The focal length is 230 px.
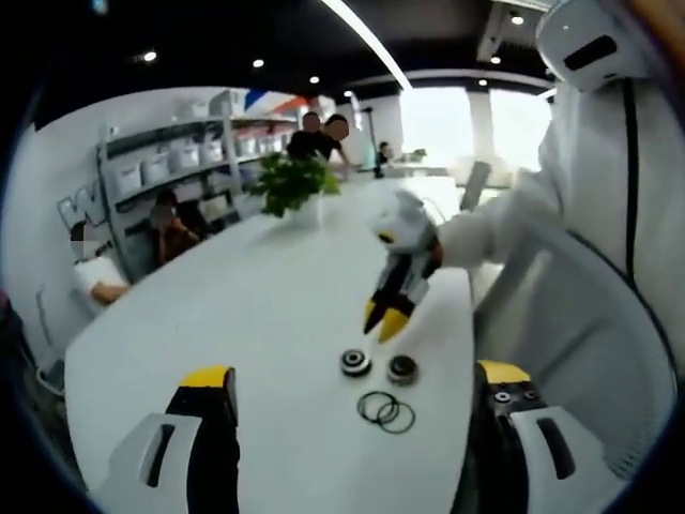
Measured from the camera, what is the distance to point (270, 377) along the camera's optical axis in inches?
11.26

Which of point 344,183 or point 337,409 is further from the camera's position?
point 344,183

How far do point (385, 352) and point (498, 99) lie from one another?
545.8cm

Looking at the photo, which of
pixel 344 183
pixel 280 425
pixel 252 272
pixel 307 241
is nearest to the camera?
pixel 280 425

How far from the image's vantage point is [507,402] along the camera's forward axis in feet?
0.198

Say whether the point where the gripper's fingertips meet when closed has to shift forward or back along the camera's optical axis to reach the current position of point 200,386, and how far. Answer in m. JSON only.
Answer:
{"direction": "back", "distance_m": 0.040}

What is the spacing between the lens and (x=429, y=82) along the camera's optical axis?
355.1cm

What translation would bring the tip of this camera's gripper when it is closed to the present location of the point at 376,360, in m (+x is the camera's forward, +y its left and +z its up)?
(0.182, -0.033, -0.078)

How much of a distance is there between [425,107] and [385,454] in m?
5.388

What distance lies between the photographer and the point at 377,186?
5.071ft

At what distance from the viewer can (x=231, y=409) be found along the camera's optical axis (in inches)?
2.90

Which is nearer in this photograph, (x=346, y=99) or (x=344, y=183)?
(x=344, y=183)

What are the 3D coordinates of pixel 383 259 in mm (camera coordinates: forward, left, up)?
(562, -84, 8)

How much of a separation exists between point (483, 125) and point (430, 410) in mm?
5272

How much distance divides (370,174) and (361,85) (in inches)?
128.99

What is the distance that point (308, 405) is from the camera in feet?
0.797

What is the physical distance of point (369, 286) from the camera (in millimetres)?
466

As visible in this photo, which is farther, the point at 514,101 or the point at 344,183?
the point at 514,101

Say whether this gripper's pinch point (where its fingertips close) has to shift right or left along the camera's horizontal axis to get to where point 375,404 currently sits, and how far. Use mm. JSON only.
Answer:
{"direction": "right", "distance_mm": 27}

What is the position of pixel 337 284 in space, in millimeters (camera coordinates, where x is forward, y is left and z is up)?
(490, 26, -46)

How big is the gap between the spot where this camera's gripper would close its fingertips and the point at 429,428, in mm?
169

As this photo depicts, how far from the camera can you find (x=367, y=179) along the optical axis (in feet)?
6.586

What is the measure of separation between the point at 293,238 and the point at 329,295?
419 mm

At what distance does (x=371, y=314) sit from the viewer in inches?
12.61

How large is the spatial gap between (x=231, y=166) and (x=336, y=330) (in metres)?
2.366

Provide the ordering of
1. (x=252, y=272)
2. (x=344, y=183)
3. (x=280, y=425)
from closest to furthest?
(x=280, y=425), (x=252, y=272), (x=344, y=183)

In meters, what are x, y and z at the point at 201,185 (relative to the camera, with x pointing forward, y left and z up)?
(2.260, 1.826, 0.951)
